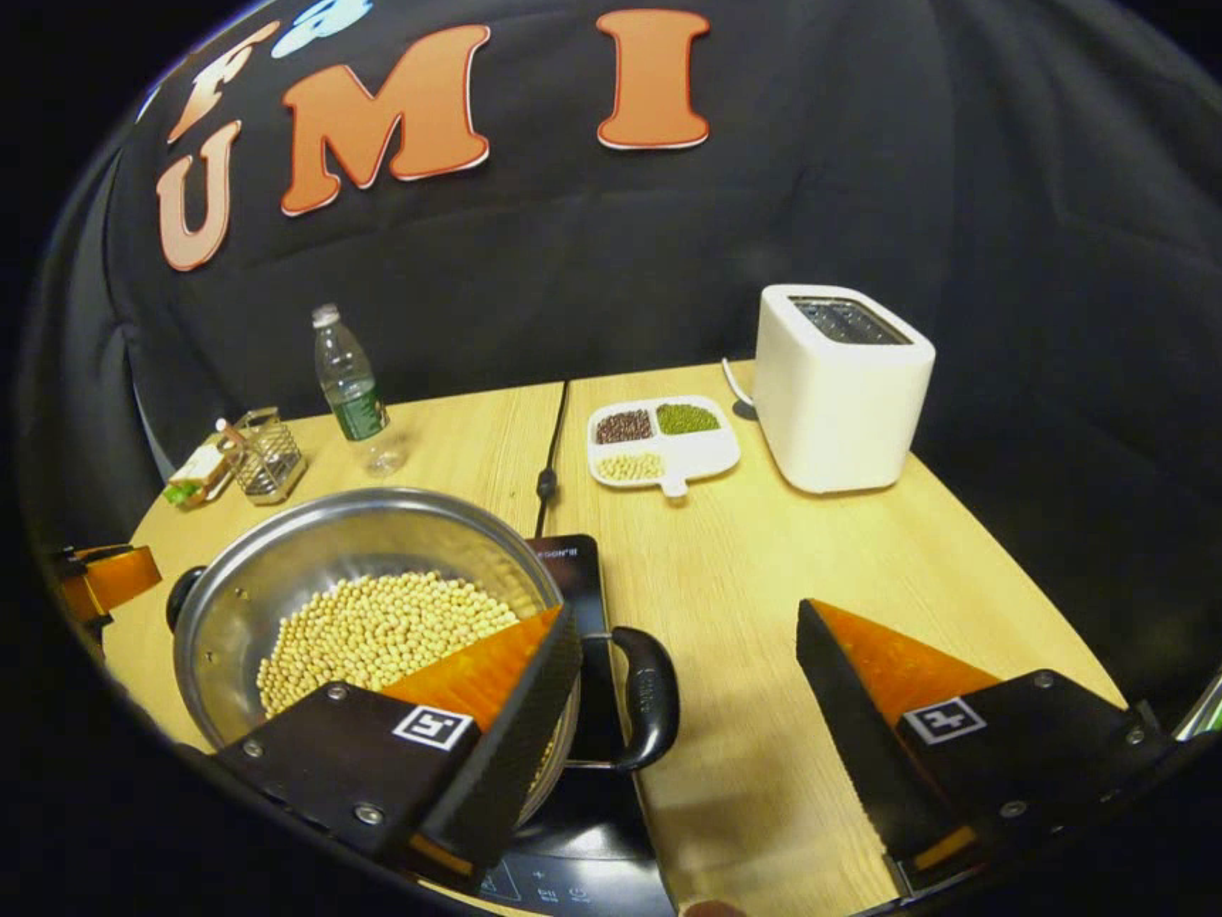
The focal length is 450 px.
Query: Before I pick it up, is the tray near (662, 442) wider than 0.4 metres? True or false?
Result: false
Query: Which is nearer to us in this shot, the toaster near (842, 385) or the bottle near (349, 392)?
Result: toaster
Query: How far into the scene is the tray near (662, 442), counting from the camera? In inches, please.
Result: 18.7
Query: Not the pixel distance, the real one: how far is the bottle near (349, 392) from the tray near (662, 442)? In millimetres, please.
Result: 358
